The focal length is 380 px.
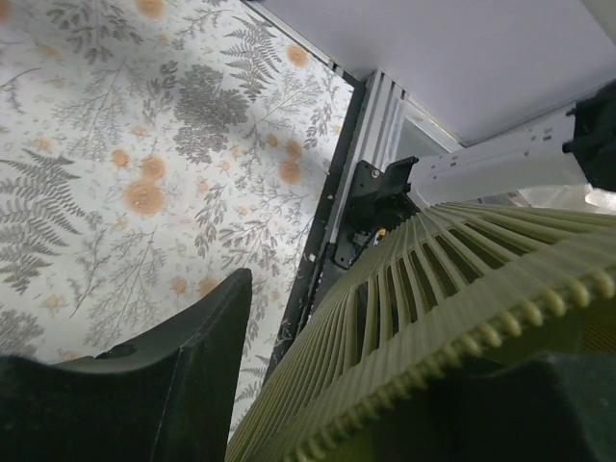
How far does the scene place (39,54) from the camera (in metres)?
0.435

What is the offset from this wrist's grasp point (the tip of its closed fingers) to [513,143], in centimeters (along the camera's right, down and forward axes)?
(22.3, -11.9, 25.2)

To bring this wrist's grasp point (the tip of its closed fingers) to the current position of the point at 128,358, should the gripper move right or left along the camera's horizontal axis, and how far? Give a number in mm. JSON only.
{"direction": "left", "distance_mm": 31}

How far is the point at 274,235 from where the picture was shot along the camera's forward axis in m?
0.555

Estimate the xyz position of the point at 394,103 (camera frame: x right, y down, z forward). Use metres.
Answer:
(0.168, -0.266, 0.747)

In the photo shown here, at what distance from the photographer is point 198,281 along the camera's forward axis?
0.485 meters

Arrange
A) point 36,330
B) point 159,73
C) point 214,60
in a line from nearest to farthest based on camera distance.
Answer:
point 36,330 → point 159,73 → point 214,60

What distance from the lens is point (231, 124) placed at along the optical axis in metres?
0.550

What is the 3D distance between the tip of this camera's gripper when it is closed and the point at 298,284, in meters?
0.420

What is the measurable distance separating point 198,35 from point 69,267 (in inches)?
14.71

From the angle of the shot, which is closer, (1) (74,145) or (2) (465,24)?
(1) (74,145)

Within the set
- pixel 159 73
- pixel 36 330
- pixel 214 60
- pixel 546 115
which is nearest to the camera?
pixel 36 330

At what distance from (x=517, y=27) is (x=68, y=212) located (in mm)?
705

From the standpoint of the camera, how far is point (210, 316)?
10.1 cm

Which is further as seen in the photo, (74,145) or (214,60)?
(214,60)

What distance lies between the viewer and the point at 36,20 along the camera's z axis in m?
0.439

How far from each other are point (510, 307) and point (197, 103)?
53.7cm

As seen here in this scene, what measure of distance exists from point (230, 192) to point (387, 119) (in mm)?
367

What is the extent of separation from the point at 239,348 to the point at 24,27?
518mm

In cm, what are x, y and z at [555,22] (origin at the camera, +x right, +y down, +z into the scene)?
(38.2, -33.2, 57.6)

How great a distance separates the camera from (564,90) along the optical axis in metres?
0.671

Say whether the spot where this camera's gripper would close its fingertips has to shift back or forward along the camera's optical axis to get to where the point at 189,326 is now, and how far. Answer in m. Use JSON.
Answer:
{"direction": "back", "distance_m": 0.056}

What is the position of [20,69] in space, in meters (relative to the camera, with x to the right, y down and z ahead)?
(-0.330, -0.190, 0.422)

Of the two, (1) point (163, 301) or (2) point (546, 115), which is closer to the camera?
(1) point (163, 301)

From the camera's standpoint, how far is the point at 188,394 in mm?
73

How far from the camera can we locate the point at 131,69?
48.7 cm

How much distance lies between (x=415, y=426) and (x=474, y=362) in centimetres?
1.7
